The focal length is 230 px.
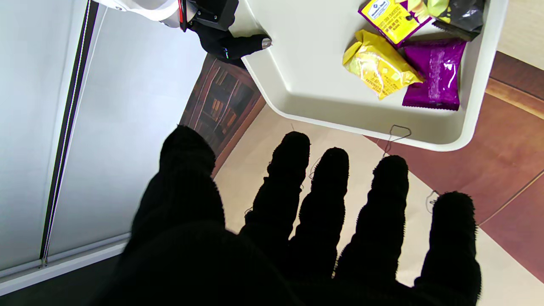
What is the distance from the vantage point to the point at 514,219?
502 millimetres

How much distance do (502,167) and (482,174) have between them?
1.57 inches

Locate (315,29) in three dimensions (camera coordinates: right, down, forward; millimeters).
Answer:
(49, -164, 306)

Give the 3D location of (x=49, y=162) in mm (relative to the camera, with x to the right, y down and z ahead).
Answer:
(-1127, 43, 1126)

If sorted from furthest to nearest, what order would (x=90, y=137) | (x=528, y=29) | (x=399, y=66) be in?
(x=90, y=137) → (x=528, y=29) → (x=399, y=66)

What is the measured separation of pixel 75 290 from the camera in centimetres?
167.4

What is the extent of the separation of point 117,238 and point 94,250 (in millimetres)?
163

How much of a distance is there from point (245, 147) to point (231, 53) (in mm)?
779

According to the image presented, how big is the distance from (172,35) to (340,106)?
97.3 centimetres

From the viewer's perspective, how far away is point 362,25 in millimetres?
268

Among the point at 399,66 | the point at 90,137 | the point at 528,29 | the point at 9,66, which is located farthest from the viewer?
the point at 90,137

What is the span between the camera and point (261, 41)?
32.3cm

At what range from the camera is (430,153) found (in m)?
0.626

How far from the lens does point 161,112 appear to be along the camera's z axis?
1266 millimetres

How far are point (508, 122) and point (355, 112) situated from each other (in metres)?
0.436

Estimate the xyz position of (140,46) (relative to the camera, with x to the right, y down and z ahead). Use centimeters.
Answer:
(-59.3, -46.3, 98.7)

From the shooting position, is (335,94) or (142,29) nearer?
(335,94)

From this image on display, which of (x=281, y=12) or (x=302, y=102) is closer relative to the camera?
(x=281, y=12)

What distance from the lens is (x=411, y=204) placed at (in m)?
0.641

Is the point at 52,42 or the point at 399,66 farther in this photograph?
the point at 52,42

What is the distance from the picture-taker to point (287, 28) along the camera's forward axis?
324 millimetres

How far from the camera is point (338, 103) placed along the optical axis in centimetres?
38.2

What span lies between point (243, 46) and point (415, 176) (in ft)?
1.893
